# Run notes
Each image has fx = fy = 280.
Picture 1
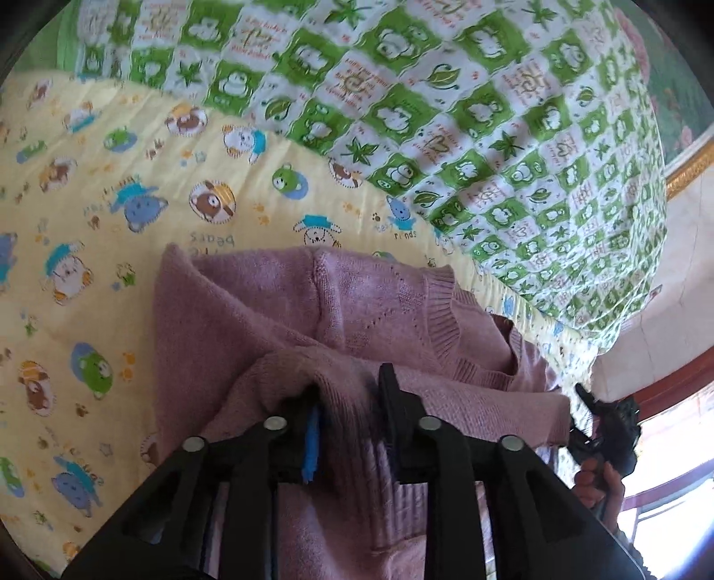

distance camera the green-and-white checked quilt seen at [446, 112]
It's about 16.3 cm away.
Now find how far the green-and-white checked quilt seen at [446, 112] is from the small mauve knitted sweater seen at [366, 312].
Just about 16.2 cm.
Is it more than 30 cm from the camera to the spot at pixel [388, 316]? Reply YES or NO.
NO
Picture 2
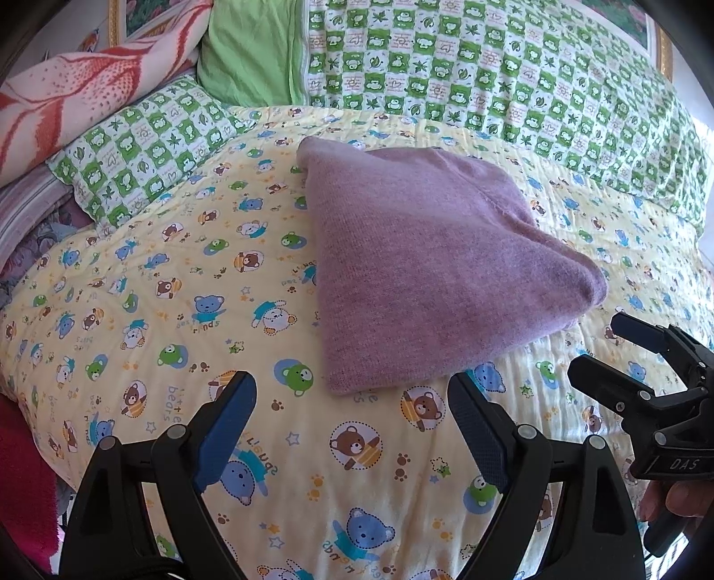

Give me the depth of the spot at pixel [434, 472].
Roughly 13.7 cm from the viewpoint.
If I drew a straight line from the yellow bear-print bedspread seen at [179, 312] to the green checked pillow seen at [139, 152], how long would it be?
The distance is about 31.7 cm.
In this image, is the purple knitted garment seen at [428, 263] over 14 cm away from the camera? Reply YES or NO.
YES
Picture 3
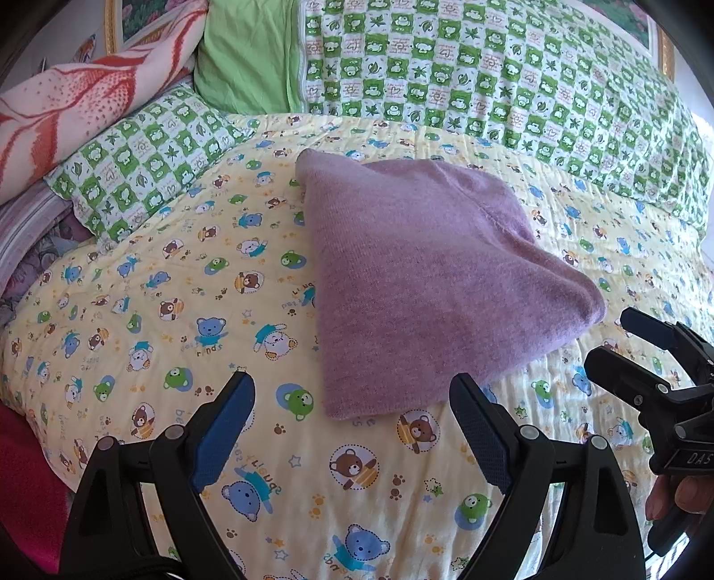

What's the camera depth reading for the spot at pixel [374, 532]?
About 12.5 cm.
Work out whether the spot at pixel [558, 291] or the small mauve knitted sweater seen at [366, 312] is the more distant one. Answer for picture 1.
the spot at pixel [558, 291]
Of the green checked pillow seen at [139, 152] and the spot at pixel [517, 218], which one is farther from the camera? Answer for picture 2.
The green checked pillow seen at [139, 152] is the farther one.
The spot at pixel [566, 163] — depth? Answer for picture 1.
About 17.8 cm from the camera.
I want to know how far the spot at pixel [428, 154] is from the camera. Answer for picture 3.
Close to 38.9 cm.
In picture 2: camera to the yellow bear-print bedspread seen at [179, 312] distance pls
That's 21.2 cm.
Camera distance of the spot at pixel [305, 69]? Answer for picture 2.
Roughly 39.4 cm from the viewpoint.
